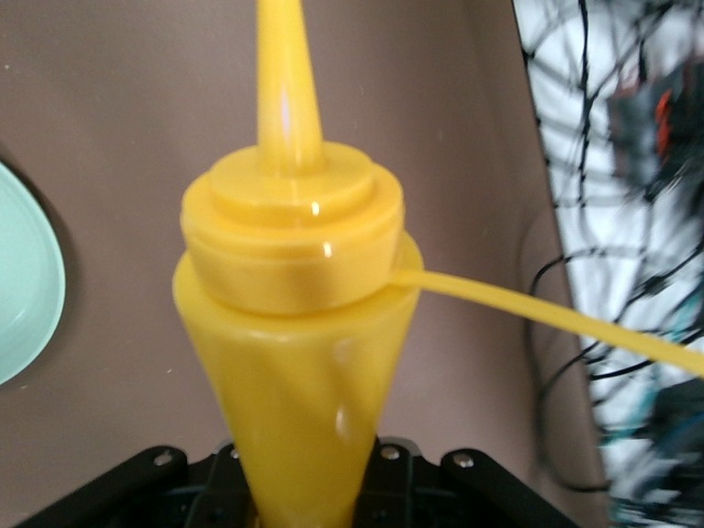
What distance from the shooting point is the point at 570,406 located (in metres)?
0.493

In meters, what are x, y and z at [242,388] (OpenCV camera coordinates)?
(-0.021, 0.023, 0.079)

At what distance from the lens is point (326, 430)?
3.28 inches

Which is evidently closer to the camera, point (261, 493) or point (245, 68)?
point (261, 493)

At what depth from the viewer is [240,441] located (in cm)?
9.2

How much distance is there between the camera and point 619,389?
0.499m

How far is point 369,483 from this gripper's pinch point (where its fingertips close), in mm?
61

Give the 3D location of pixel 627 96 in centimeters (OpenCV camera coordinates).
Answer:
(24.1, -15.0, 37.2)

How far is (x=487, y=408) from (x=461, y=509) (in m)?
0.388

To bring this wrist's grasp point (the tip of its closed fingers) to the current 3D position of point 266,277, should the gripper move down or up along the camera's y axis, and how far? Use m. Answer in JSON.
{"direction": "up", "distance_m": 0.058}

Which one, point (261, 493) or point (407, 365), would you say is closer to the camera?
point (261, 493)

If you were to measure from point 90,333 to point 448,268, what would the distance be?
297 mm

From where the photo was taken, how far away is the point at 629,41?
0.354 meters

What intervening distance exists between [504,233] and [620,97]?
0.508 feet

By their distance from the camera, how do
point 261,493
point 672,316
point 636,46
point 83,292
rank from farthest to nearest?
point 672,316 → point 636,46 → point 83,292 → point 261,493

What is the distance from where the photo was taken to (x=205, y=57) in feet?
0.919

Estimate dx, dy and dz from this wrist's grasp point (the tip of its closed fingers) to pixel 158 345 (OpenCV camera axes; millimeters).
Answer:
(-145, 4, 174)

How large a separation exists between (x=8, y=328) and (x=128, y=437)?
129mm

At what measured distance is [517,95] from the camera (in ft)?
1.143

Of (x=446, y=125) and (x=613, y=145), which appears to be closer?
(x=446, y=125)

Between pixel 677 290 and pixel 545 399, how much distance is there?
7.50 inches

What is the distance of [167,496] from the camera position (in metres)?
0.106

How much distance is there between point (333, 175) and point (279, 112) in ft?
0.046

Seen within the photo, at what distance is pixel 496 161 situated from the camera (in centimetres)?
36.3

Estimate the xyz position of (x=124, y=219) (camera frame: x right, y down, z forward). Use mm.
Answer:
(-163, -33, 300)

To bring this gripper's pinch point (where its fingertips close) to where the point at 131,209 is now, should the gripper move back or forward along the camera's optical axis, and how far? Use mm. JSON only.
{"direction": "forward", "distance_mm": 135}

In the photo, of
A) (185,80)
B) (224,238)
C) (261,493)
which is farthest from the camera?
(185,80)
